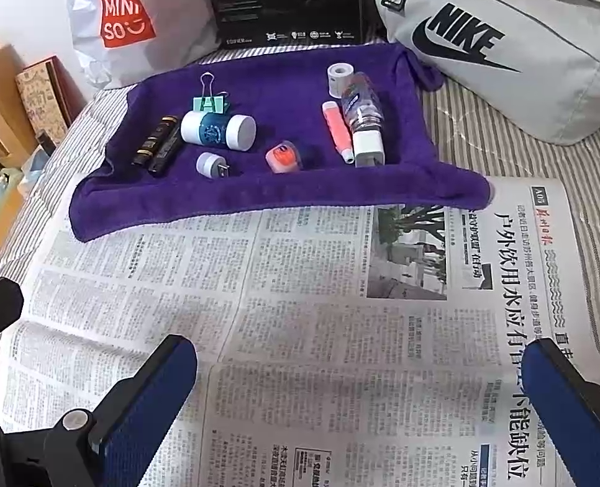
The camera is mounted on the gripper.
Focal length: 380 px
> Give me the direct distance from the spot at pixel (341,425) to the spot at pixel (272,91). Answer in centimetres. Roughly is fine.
37 cm.
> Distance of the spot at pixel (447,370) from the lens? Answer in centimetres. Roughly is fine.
23 cm.
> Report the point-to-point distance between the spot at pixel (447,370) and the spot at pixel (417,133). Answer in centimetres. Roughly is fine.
20 cm.
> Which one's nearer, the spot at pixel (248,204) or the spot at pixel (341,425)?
The spot at pixel (341,425).
